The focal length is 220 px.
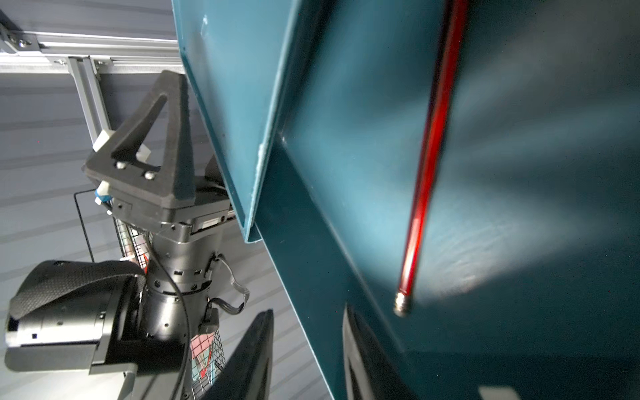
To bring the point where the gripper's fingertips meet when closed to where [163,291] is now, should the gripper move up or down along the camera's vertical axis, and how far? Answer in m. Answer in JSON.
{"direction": "down", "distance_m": 0.031}

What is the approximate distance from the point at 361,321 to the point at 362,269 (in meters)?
0.08

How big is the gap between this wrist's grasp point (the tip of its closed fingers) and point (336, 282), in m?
0.08

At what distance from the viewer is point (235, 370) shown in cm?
6.4

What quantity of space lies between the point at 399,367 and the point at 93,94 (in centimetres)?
61.4

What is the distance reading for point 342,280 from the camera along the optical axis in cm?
17.4

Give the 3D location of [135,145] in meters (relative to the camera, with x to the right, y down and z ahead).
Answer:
(-0.122, -0.033, 0.157)

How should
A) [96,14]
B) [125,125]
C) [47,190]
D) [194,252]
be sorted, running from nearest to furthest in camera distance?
[125,125] < [194,252] < [96,14] < [47,190]

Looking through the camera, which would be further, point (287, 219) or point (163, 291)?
point (163, 291)

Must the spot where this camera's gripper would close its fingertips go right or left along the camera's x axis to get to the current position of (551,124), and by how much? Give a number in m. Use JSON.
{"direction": "right", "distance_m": 0.071}

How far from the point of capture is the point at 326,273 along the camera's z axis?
173 millimetres

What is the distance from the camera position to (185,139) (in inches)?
5.89

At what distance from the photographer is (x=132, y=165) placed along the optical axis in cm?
14.3

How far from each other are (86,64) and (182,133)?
47.0 cm

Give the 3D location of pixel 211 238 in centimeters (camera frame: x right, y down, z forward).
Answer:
(-9.1, 3.7, 20.6)

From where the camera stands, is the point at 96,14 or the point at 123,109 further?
the point at 123,109

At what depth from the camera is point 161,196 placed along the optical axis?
0.452 feet

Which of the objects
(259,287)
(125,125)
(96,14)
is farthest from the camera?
(259,287)

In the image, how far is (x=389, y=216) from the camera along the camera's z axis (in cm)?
13.4

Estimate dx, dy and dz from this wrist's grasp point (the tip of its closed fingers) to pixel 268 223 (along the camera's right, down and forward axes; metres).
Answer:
(-0.033, -0.030, 0.081)

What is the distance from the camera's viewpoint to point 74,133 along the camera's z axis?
41.9cm

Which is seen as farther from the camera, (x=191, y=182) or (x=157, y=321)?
(x=157, y=321)

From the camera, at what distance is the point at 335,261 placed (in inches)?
7.05

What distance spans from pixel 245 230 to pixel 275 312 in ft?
1.68

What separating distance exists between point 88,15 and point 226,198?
44.3 centimetres

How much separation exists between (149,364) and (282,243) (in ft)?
0.51

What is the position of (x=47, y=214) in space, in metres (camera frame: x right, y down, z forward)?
(-0.469, 0.032, 0.398)
